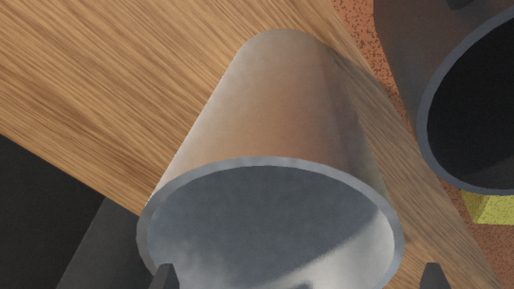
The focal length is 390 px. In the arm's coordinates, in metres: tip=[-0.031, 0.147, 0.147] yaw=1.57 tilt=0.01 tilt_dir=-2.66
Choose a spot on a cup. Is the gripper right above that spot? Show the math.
Cup: at (275, 212)
Where the gripper would land: (301, 91)
Gap right in the picture: about -0.011 m
Gap up in the picture: about -0.027 m
Picture right, in the arm's axes = (cos(yaw), sin(yaw)) = (cos(1.57), sin(1.57)) = (0.001, 1.000)
Picture up, in the arm's axes = (-sin(yaw), cos(yaw)) = (-1.000, 0.001)
Move = gap right * picture right + gap up * picture up = -0.011 * (0.001, 1.000) + (-0.027) * (-1.000, 0.001) = (0.027, -0.011) m
Target = tip + move = (-0.031, 0.147) + (0.027, -0.011) = (-0.004, 0.136) m
Length of the move = sqrt(0.027^2 + (-0.011)^2) = 0.029 m
Lined up (within 0.02 m)? 0.029 >= 0.02, so no
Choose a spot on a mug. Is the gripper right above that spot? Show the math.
Mug: at (505, 81)
Where the gripper would land: (301, 91)
Gap right in the picture: about 0.088 m
Gap up in the picture: about 0.022 m
Picture right, in the arm's axes = (cos(yaw), sin(yaw)) = (cos(1.57), sin(1.57)) = (0.001, 1.000)
Picture up, in the arm's axes = (-sin(yaw), cos(yaw)) = (-1.000, 0.001)
Move = gap right * picture right + gap up * picture up = 0.088 * (0.001, 1.000) + 0.022 * (-1.000, 0.001) = (-0.022, 0.088) m
Target = tip + move = (-0.031, 0.147) + (-0.022, 0.088) = (-0.053, 0.235) m
Length of the move = sqrt((-0.022)^2 + 0.088^2) = 0.091 m
Lined up (within 0.02 m)? 0.091 >= 0.02, so no
